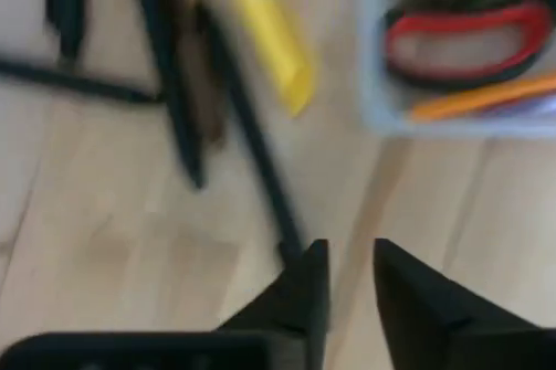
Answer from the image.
To keep the yellow pencil at (276, 50) from colliding with the orange pencil at (547, 82), which sideways direction in the image should it not be moved, right or left? Right
Which side of the yellow pencil at (276, 50), left or right in the camera view, faces away from the orange pencil at (547, 82)? Left
